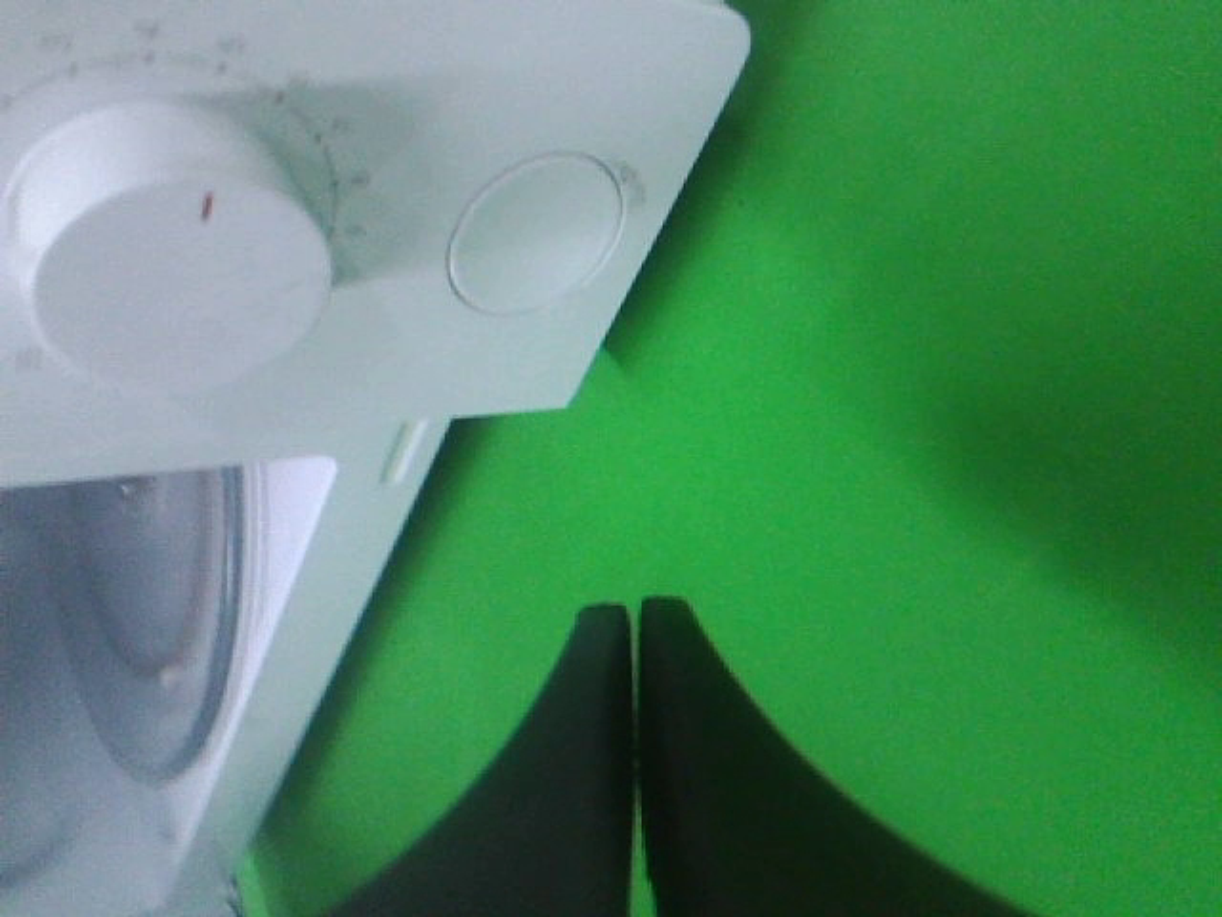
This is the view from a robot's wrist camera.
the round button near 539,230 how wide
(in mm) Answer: 33 mm
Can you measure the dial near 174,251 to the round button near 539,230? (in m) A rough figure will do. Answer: 0.07 m
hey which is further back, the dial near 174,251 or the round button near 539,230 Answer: The round button
